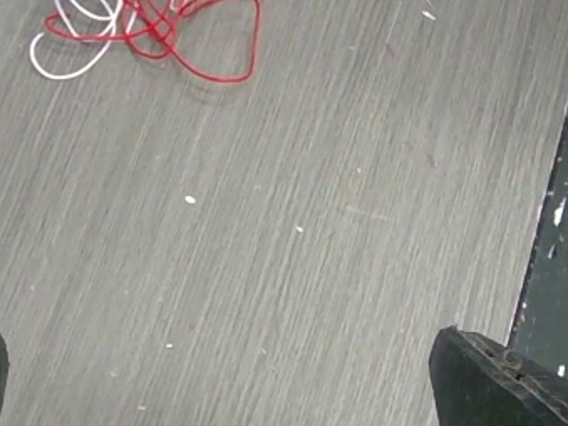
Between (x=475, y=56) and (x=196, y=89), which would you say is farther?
(x=475, y=56)

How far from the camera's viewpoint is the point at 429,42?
447 millimetres

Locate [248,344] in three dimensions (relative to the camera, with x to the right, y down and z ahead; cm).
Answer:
(-1.9, 7.0, 38.1)

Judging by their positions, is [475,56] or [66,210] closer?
[66,210]

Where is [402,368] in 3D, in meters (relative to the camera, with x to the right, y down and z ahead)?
(0.063, 0.083, 0.388)

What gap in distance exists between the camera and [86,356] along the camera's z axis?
1.206 feet

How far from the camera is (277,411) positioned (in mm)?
373

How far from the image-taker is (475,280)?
0.407 m

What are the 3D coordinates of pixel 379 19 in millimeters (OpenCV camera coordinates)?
(57, -116, 447)

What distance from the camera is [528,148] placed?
435 mm

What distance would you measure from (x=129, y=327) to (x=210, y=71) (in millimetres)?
155

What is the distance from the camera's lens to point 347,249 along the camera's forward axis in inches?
15.88

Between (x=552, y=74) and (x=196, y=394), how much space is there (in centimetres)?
28.5

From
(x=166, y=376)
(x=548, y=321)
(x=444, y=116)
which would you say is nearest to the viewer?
(x=166, y=376)

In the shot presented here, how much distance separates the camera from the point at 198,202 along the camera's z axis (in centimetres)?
39.9

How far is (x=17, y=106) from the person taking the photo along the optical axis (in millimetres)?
401

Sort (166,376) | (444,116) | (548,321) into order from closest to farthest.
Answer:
(166,376) < (548,321) < (444,116)

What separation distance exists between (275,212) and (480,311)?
0.125 meters

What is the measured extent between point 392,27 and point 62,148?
0.208 m

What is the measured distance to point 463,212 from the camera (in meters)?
0.418

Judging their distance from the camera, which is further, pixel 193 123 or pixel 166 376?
pixel 193 123

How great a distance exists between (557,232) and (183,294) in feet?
0.707

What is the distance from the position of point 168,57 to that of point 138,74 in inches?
0.80
